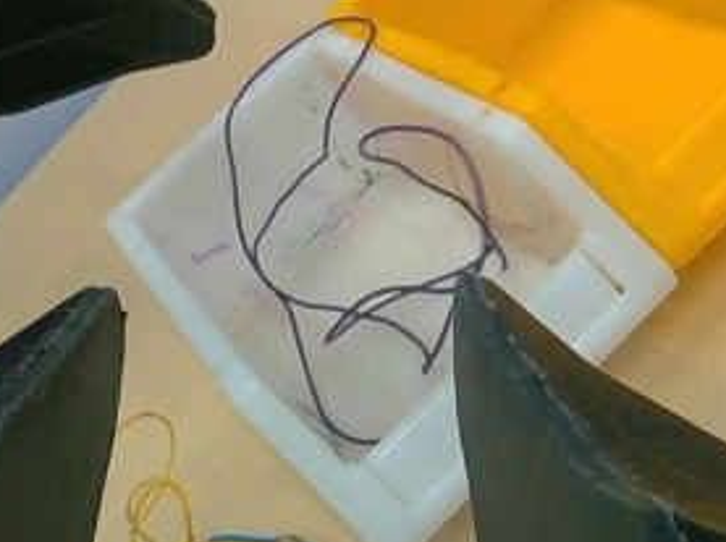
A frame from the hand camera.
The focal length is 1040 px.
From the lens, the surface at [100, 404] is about 13.2 cm away.
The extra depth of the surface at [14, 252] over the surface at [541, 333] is 50.3 cm.
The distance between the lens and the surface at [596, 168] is 31.6 cm.
